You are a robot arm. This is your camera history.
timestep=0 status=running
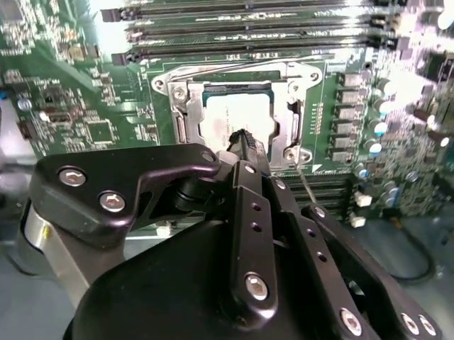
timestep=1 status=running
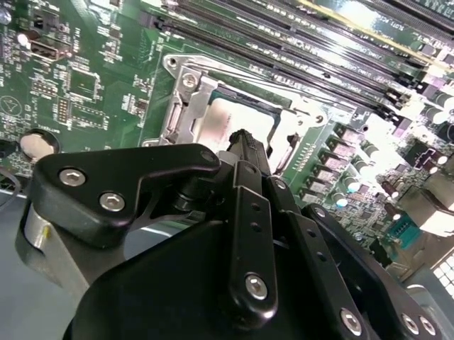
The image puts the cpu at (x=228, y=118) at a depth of 0.167 metres.
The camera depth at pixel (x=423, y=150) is 0.180 metres.
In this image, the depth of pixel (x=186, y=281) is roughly 0.066 metres.
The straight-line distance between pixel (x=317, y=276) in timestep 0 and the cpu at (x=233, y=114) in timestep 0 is 0.119 metres.
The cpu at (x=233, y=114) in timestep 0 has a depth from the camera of 0.175 metres.
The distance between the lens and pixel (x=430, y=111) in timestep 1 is 0.172 metres.
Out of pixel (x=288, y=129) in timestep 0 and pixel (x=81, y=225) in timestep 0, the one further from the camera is pixel (x=288, y=129) in timestep 0.
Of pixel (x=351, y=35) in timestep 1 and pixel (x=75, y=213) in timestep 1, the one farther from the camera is pixel (x=351, y=35) in timestep 1.
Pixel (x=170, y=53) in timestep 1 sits 0.155 metres from the camera.
